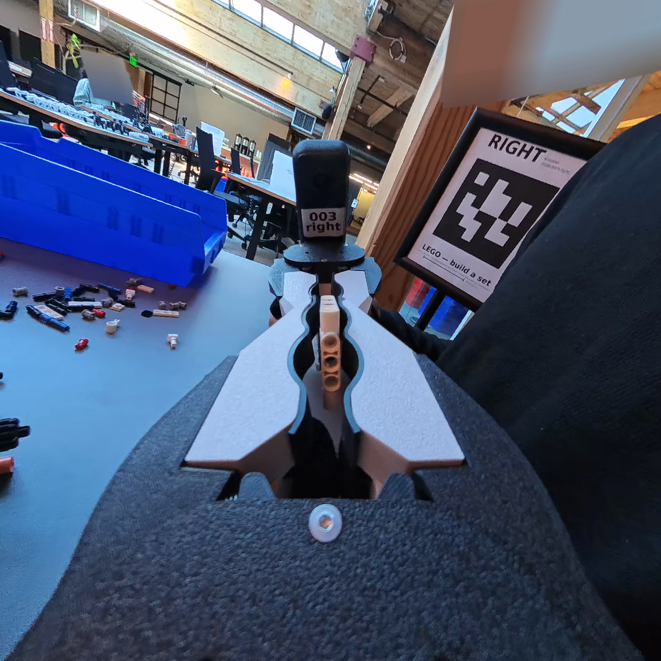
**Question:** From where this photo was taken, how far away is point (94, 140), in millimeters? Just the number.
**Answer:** 2494

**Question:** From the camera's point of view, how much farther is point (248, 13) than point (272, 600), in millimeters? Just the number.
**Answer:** 4826

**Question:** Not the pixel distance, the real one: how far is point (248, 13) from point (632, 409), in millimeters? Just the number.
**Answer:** 7497

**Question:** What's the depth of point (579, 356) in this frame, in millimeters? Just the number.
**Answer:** 183

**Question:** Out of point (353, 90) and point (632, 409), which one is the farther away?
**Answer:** point (353, 90)

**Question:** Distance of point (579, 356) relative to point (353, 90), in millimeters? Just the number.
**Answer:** 5299

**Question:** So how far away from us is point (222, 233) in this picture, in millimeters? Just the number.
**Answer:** 490

